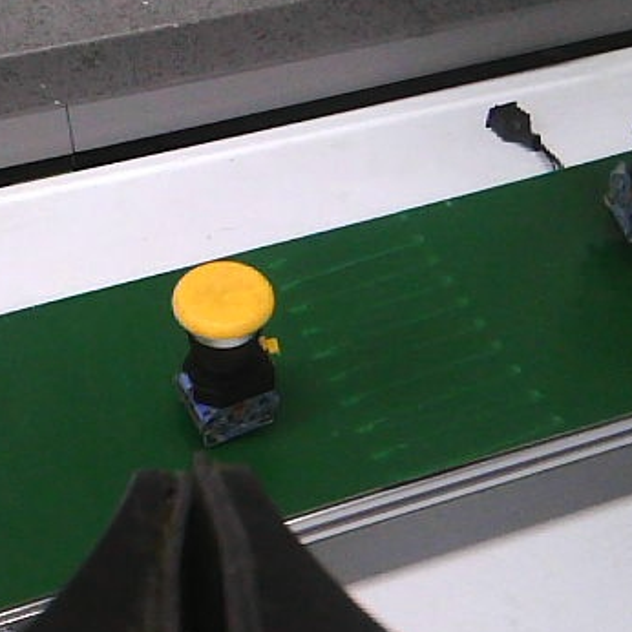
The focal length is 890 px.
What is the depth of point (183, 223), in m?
0.57
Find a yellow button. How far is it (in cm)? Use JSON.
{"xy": [223, 300], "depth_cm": 31.4}
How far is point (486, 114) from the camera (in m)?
0.62
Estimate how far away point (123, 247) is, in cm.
55.5
